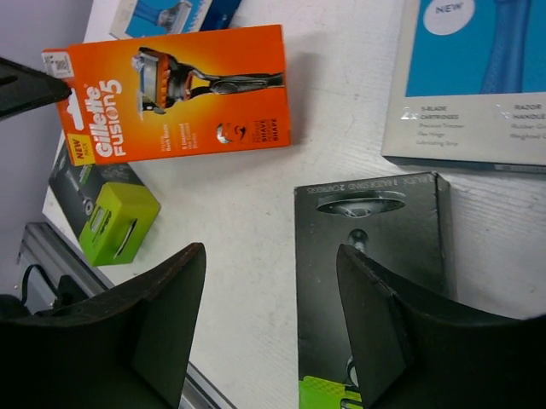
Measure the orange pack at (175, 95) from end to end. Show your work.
True size ≈ 19.4 cm
Edges: (58, 107), (285, 85)
Apparent size = √((285 − 58)² + (107 − 85)²) = 228 px
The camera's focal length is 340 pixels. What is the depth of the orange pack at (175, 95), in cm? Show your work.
Depth = focal length × true size ÷ apparent size = 340 × 19.4 ÷ 228 = 28.9 cm
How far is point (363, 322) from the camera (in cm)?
10.4
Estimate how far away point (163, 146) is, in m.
0.292
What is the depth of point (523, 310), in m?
0.205
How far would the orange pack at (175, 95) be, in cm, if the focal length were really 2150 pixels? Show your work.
Depth = focal length × true size ÷ apparent size = 2150 × 19.4 ÷ 228 = 182.9 cm
